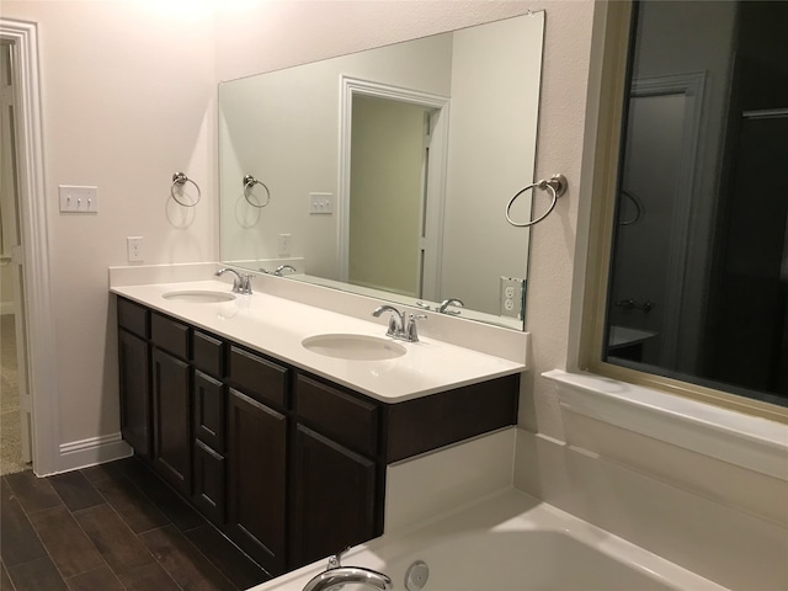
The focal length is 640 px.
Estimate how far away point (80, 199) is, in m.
2.82
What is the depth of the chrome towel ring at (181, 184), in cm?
312.3
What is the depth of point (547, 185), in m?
1.73
